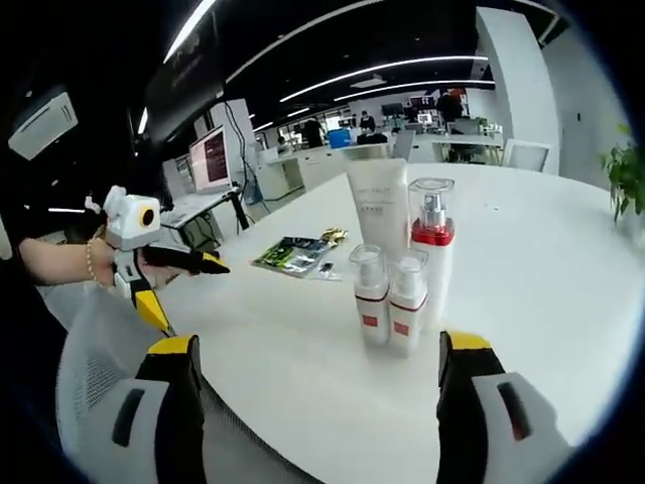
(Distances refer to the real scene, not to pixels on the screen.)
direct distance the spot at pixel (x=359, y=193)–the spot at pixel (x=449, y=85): 621.5 cm
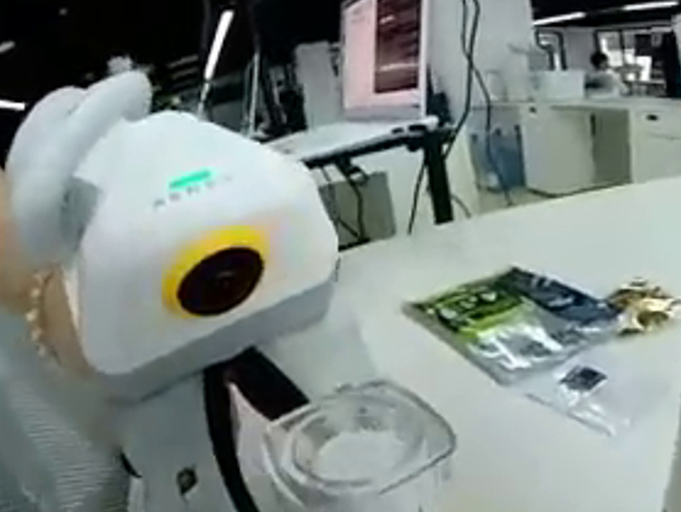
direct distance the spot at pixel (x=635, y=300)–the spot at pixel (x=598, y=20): 548.6 cm
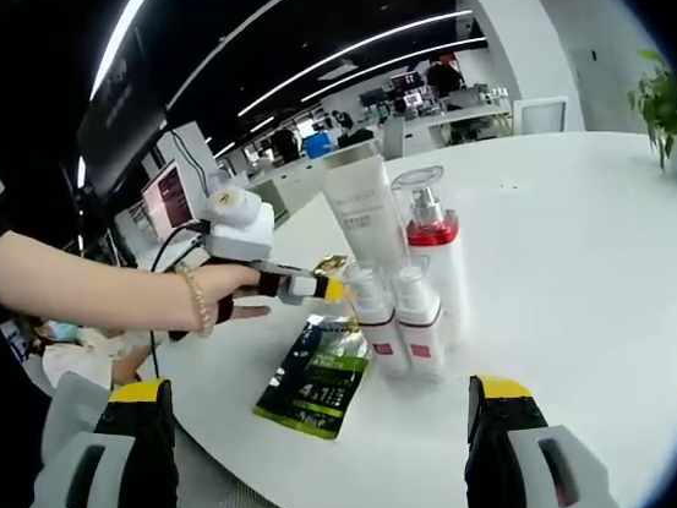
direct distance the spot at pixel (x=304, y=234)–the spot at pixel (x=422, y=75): 509.0 cm
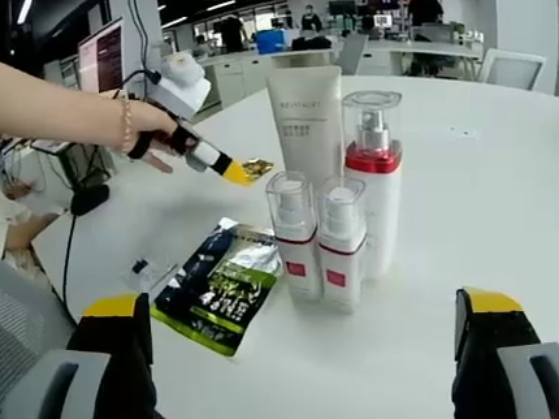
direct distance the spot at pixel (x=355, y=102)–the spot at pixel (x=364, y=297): 16.8 cm
